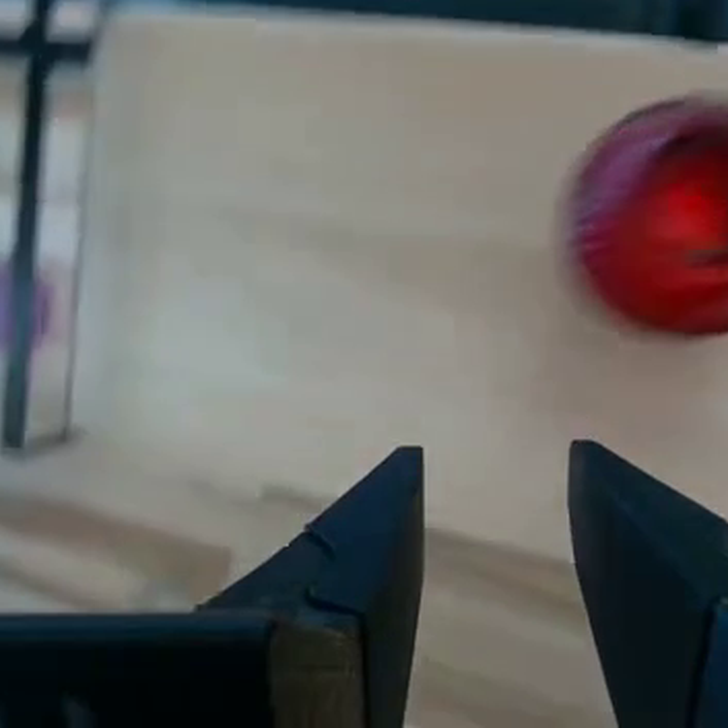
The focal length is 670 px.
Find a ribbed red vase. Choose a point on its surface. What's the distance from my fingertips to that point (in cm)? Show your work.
Where the fingertips would meet: pixel (498, 471), depth ≈ 10.9 cm
Ribbed red vase: pixel (689, 209), depth ≈ 15.4 cm
Ahead = object depth - fingertip depth = 15.4 - 10.9 = 4.5 cm
Right of the fingertips ≈ 4.8 cm
Down from the fingertips ≈ -5.3 cm
Straight-line distance = √(ahead² + right² + down²) = √(4.5² + 4.8² + (-5.3)²) = 8.4 cm
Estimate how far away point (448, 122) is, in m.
0.256
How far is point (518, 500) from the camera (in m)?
0.267
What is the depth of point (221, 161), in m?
0.284
